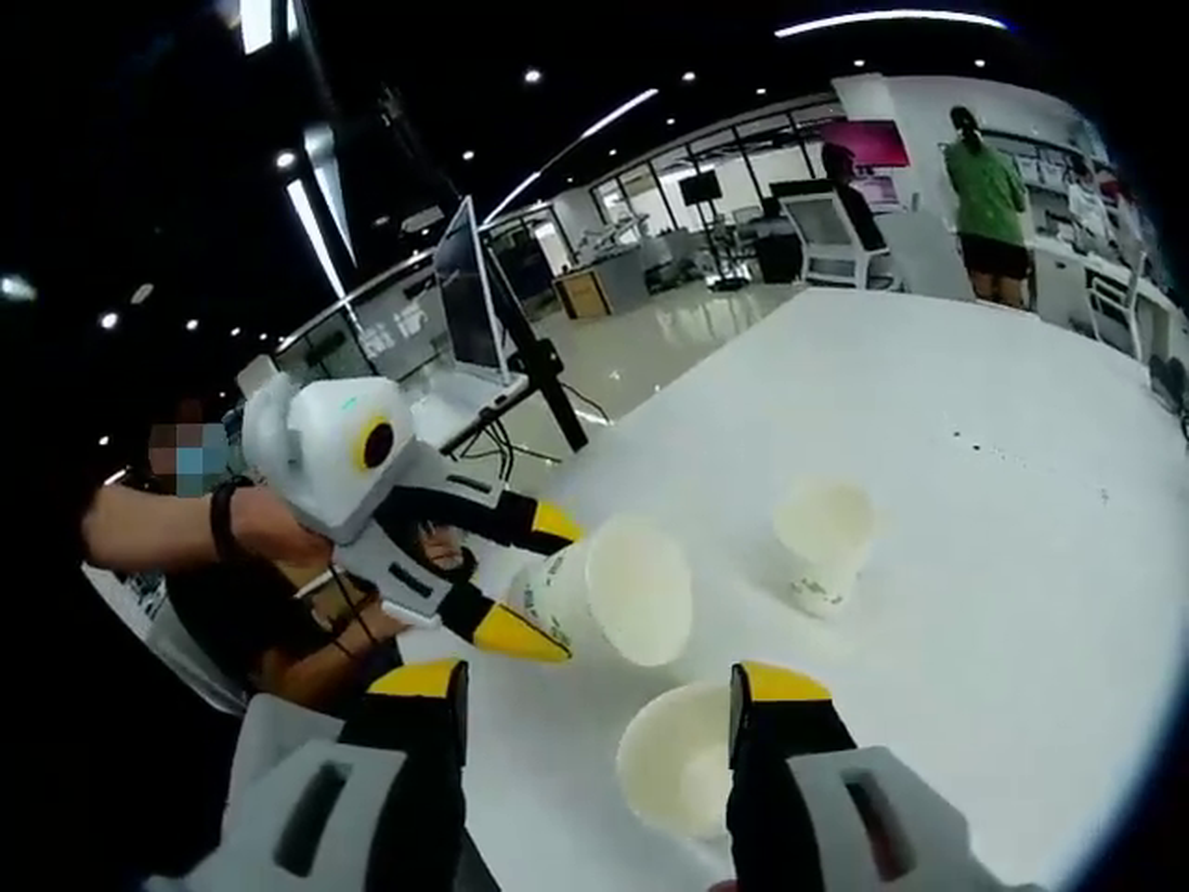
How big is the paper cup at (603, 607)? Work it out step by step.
Physical size ≈ 7.1 cm
Edge pixels: (572, 649), (662, 532)
Size in pixels = √((662 − 572)² + (649 − 532)²) = 148 px
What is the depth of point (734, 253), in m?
4.039
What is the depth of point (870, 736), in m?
0.163
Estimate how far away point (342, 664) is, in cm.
38.3
